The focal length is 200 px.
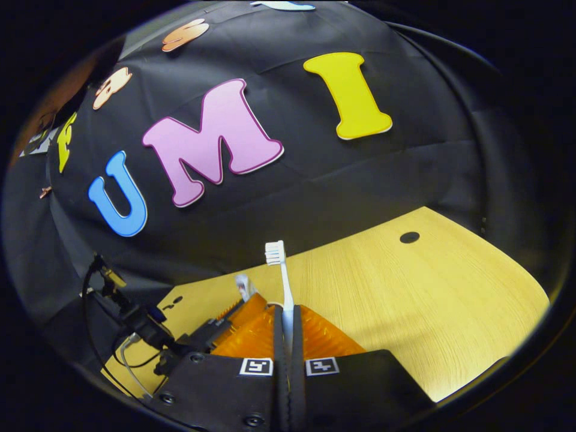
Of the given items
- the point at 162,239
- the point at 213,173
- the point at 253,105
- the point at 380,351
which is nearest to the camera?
the point at 380,351

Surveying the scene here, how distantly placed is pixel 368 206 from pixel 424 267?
0.27 meters

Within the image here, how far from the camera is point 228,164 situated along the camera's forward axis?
46.9 cm

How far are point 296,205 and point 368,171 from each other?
0.721 feet

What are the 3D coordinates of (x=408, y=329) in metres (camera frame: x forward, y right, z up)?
(0.187, 0.172, -0.180)

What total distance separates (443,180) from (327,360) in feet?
2.01

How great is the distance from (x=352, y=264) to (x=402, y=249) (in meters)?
0.12

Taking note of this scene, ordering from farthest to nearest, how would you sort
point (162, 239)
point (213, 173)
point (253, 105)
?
point (162, 239), point (213, 173), point (253, 105)

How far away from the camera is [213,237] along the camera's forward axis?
57.5 cm

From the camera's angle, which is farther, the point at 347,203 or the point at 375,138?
the point at 347,203

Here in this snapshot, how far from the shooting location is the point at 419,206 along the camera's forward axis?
0.49 m

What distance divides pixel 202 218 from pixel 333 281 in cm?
41.4

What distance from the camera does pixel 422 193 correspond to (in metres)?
0.47

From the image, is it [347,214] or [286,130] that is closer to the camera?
[286,130]

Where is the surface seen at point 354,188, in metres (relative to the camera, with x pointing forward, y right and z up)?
(0.488, 0.177, 0.083)

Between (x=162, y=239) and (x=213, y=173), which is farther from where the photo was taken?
(x=162, y=239)

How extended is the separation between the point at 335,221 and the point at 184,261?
0.57 metres

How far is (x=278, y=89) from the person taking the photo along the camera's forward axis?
0.39 meters

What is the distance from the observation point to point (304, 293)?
0.39 meters

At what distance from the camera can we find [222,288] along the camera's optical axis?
581mm

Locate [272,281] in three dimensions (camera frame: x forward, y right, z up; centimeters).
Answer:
(50.5, -4.2, -20.3)

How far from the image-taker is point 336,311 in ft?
0.99

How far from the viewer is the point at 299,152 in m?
0.46
